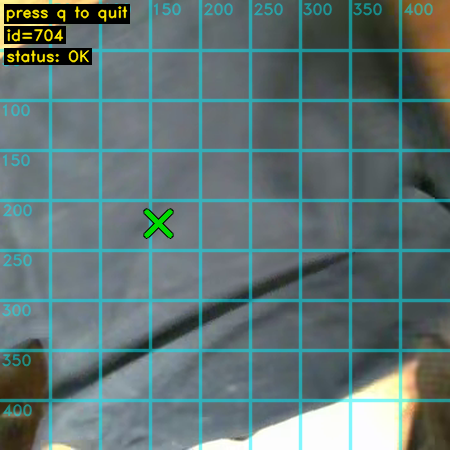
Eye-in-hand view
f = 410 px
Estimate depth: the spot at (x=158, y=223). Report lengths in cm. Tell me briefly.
Approximately 27.0 centimetres.
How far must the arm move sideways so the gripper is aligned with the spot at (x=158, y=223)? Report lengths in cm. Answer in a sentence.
It's 4.7 centimetres to the left.
